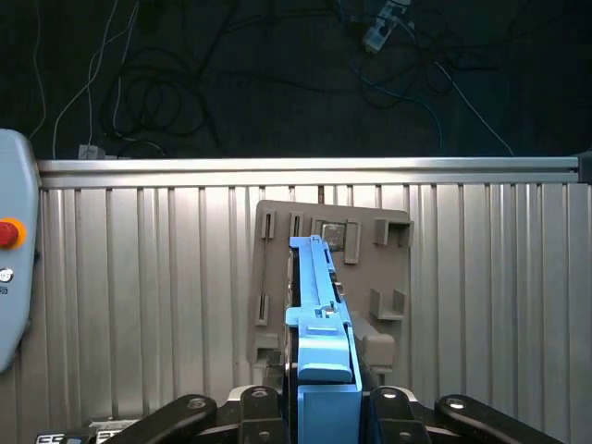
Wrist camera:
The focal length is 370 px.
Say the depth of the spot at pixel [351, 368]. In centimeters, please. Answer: 12
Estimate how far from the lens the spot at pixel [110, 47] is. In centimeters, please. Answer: 131
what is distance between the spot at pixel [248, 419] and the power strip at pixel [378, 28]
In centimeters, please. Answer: 154
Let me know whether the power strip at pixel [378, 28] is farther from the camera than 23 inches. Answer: Yep
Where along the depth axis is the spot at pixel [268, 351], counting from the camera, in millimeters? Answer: 460
